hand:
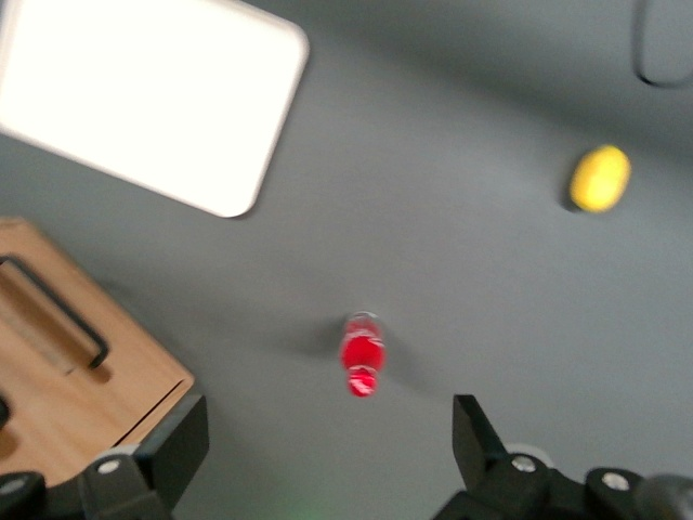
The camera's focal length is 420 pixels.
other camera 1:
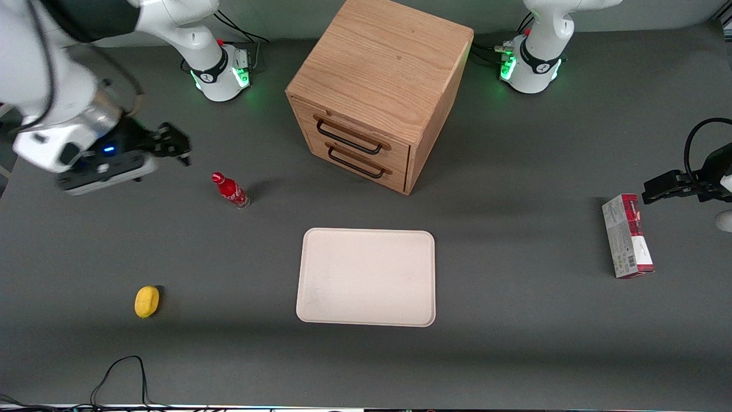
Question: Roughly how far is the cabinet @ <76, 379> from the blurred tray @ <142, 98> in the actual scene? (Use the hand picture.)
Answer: approximately 36.7 centimeters

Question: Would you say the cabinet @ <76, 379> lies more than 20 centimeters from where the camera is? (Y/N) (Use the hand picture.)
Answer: Y

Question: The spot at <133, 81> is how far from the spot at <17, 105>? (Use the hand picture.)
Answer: approximately 16.3 centimeters

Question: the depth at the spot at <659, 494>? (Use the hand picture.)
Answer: approximately 8.5 centimeters

